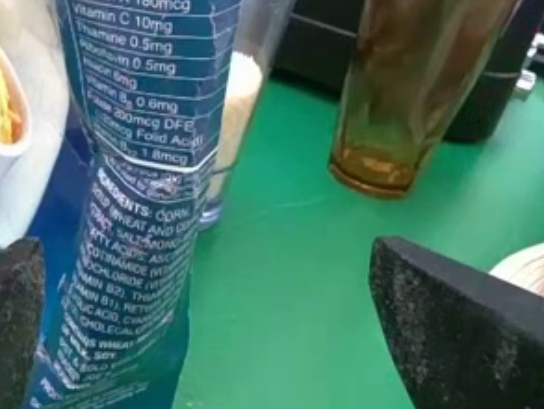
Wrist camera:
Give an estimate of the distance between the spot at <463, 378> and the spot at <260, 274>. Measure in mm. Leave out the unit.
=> 262
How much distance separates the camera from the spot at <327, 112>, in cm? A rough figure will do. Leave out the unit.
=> 53
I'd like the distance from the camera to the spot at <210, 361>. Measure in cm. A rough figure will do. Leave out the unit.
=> 29
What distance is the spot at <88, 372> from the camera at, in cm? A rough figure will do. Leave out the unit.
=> 17
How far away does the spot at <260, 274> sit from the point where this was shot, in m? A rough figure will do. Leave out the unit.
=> 0.35
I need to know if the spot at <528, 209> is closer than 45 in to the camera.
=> yes
